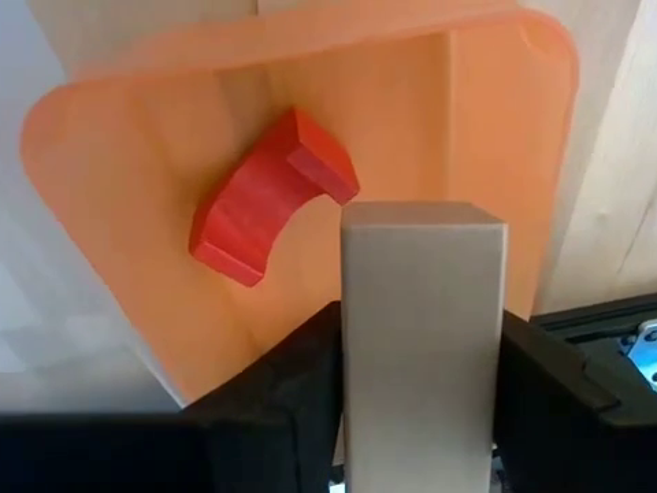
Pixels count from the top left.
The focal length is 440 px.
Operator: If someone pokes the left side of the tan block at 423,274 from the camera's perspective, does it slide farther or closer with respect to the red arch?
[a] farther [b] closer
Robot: [a] farther
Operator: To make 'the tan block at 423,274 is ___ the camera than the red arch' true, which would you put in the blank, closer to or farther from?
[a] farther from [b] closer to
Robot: [b] closer to
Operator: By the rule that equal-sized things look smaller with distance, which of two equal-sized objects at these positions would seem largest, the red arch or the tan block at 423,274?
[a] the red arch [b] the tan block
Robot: [b] the tan block
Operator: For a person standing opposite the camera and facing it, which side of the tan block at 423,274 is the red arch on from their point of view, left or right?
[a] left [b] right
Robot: [b] right
